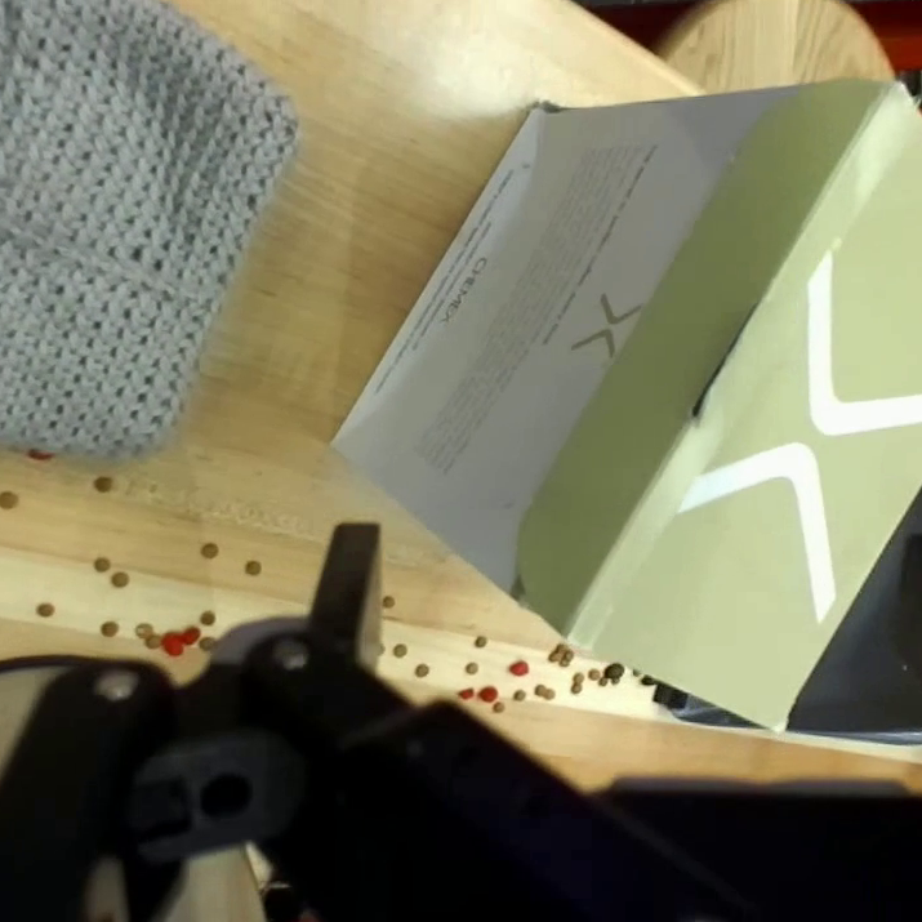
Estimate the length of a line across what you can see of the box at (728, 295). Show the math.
Actual size ≈ 15.1 cm
Opposite edges: (539, 614), (856, 81)
Apparent size = √((856 - 539)² + (614 - 81)²) = 620 px
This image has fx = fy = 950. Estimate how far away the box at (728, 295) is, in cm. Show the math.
Depth = focal length · actual size / apparent size = 950 · 15.1 / 620 = 23.1 cm
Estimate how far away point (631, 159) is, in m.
0.300
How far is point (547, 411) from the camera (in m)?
0.275
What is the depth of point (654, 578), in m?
0.240
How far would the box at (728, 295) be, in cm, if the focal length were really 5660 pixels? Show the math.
Depth = focal length · actual size / apparent size = 5660 · 15.1 / 620 = 137.8 cm
